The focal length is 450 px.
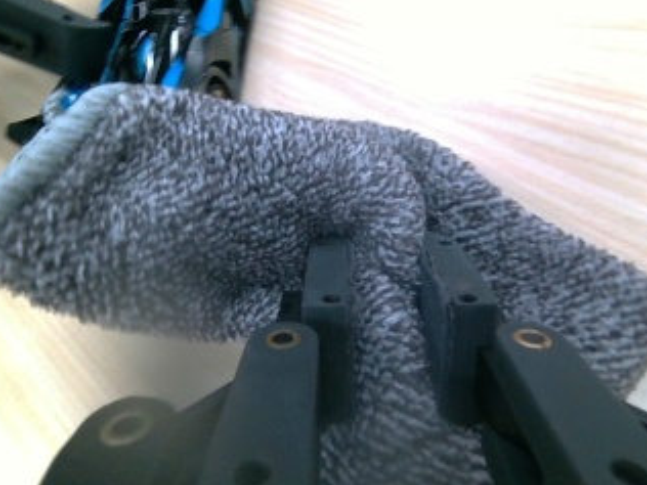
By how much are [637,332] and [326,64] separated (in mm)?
147

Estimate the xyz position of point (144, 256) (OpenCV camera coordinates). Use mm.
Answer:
(-32, 3, 82)

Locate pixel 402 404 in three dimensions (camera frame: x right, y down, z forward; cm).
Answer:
(1.3, 2.7, 7.5)

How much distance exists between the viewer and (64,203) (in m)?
0.080

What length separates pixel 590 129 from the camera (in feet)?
0.446

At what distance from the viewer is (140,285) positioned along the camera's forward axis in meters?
0.085

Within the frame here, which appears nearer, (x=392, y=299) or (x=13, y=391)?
(x=392, y=299)

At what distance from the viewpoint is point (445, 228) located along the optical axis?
91mm

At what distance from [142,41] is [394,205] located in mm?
131

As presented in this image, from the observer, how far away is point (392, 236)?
0.082 m

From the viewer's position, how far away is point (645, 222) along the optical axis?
11.8 centimetres

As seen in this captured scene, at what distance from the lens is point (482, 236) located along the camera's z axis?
3.54 inches

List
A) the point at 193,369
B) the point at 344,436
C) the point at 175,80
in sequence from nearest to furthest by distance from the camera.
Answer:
the point at 344,436
the point at 193,369
the point at 175,80

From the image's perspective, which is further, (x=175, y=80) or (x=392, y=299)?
(x=175, y=80)

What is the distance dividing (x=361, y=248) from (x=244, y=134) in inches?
1.27

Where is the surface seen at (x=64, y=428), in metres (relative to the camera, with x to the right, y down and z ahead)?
(-0.076, 0.055, 0.134)

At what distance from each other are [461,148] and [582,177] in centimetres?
3.7

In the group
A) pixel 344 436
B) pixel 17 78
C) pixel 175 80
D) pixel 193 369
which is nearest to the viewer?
pixel 344 436

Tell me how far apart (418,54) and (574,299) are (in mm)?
123

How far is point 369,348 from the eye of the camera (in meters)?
0.078

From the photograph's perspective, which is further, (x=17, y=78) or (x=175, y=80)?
(x=17, y=78)

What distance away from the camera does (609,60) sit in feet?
0.480

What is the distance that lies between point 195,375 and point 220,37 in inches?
4.92
